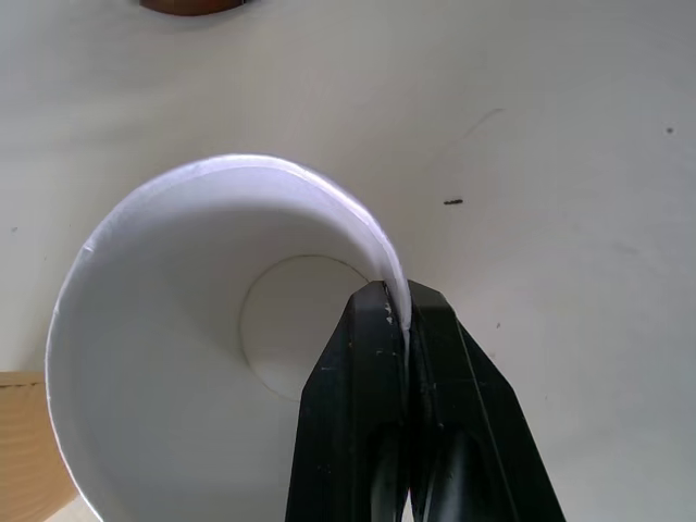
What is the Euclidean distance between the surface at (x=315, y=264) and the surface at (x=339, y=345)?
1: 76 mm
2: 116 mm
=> 1
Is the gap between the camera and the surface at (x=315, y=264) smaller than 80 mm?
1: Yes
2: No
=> 2
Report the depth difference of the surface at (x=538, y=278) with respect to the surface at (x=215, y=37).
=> -27 mm
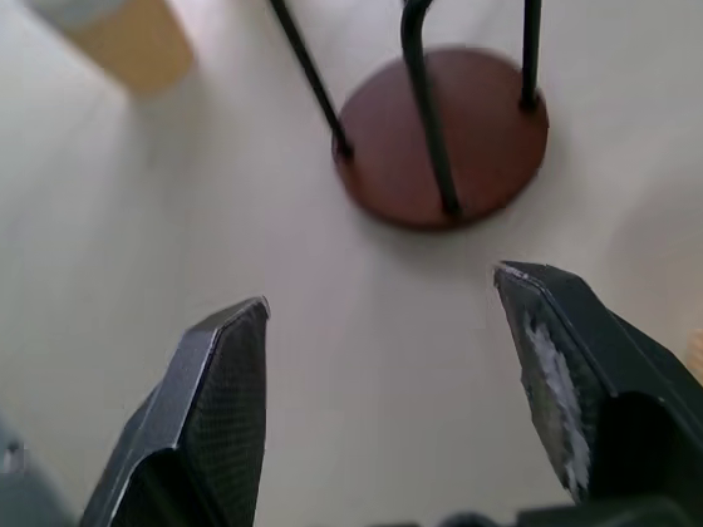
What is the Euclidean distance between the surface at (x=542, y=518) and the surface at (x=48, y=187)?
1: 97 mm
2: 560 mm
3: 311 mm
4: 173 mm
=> 3
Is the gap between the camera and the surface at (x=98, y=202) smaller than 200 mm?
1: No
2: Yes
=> 1
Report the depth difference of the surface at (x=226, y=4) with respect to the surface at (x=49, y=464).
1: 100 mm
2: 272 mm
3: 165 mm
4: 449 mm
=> 1
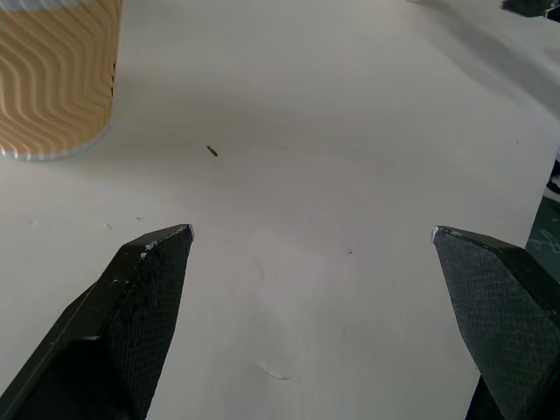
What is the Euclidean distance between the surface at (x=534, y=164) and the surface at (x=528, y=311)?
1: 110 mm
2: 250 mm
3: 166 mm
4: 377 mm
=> 2
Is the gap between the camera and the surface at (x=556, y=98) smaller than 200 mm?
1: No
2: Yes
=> 1
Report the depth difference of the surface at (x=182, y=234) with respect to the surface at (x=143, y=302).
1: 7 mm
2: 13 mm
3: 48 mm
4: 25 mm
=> 4
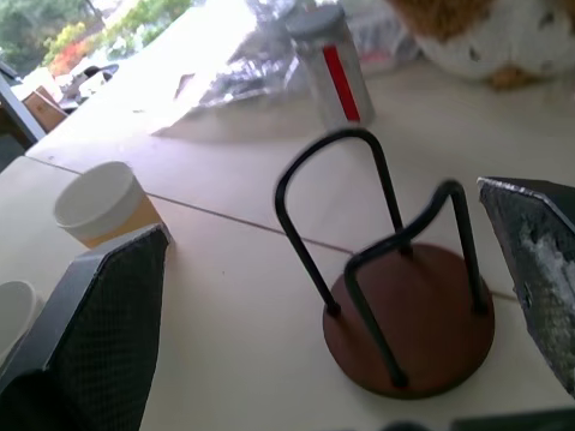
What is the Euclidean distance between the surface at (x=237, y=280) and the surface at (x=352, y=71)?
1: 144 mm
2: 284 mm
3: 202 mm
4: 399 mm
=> 3
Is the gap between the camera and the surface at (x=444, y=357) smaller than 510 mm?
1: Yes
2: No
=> 1
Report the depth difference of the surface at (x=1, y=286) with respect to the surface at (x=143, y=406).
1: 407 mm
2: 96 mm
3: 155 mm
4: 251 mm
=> 4
